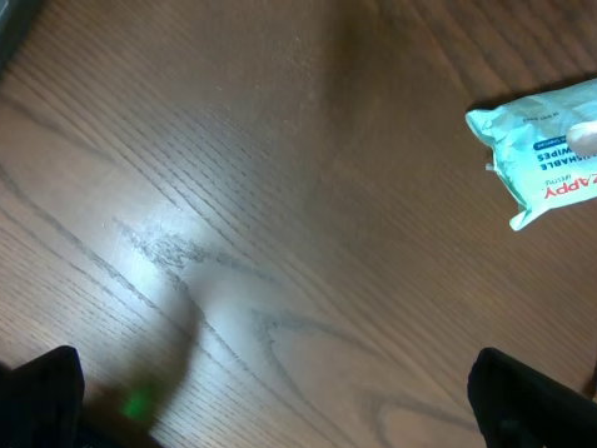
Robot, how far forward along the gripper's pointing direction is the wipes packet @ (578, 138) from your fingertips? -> 16.7 centimeters
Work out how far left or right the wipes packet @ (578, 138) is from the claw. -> 18.1 centimeters to the right
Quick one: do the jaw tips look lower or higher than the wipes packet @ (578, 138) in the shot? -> lower
